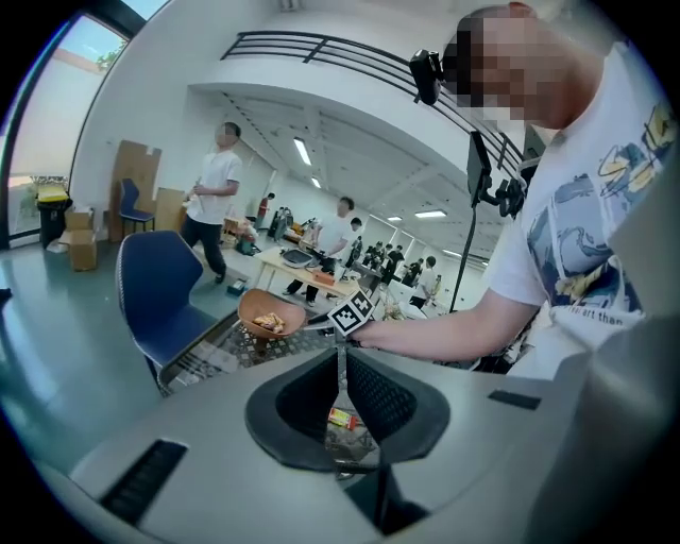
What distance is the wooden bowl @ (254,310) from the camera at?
1.9 feet

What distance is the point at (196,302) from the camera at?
4.0 feet

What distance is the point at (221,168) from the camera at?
3.3 feet

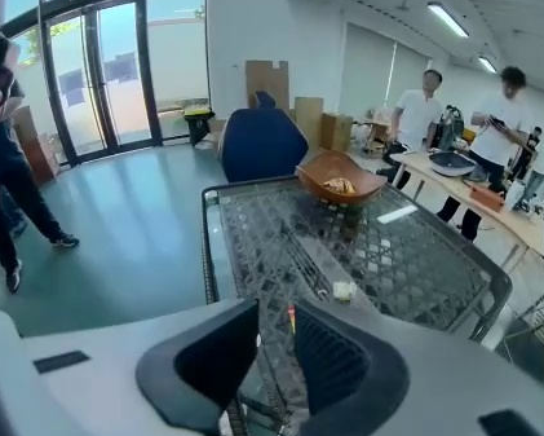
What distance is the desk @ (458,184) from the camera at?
3.8 feet

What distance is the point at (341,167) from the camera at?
2.0 feet

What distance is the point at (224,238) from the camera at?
1.4 feet

